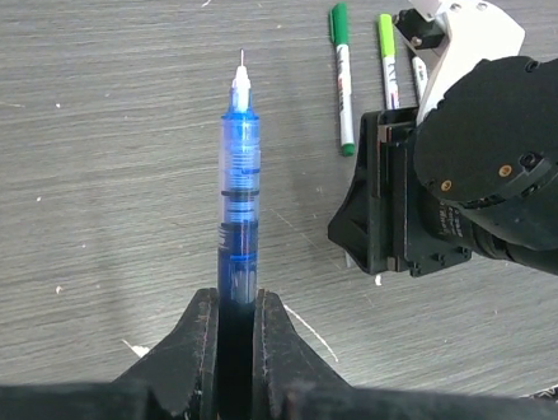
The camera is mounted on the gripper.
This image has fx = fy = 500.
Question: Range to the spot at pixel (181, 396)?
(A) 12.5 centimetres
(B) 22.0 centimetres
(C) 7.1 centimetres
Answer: C

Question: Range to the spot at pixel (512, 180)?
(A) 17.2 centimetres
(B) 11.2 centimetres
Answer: A

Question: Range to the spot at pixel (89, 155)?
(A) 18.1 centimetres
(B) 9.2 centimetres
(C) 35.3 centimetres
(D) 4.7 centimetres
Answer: C

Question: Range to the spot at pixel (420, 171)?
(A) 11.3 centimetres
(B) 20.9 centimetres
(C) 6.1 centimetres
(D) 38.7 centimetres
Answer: B

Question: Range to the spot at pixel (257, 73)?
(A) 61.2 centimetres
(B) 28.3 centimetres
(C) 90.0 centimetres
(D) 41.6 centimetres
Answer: D

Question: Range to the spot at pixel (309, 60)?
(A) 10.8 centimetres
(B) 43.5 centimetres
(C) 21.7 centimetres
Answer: B

